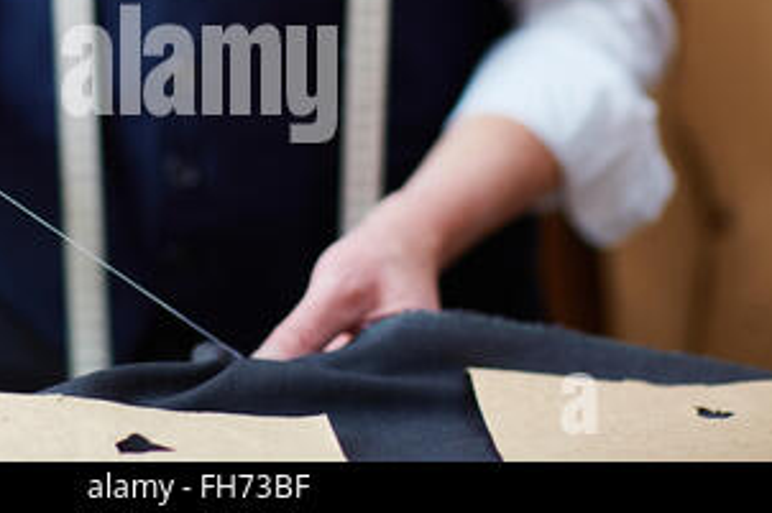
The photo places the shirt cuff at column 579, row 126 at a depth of 35.5 in.
